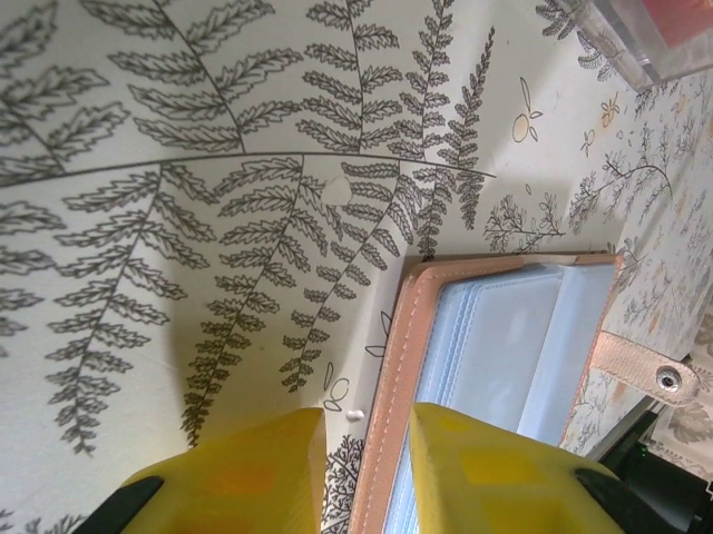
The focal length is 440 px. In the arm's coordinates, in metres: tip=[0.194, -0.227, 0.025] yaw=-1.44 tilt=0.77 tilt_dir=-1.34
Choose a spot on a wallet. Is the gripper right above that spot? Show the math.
Wallet: at (496, 339)
Spot straight below the gripper: (331, 400)
Error right in the image ≈ 0.053 m
Error up in the image ≈ -0.002 m
Image right, in the arm's axes = (cos(yaw), sin(yaw)) = (cos(-1.44), sin(-1.44)) = (0.130, -0.991)
Image up, in the arm's axes = (-sin(yaw), cos(yaw)) = (0.991, 0.130)
Move = error right × image right + error up × image up = 0.053 × (0.130, -0.991) + (-0.002) × (0.991, 0.130) = (0.005, -0.053) m
Goal = tip + move = (0.194, -0.227) + (0.005, -0.053) = (0.199, -0.280) m
Length of the move = √(0.005² + (-0.053)²) = 0.053 m
Lined up (within 0.02 m)? 0.053 ≥ 0.02, so no
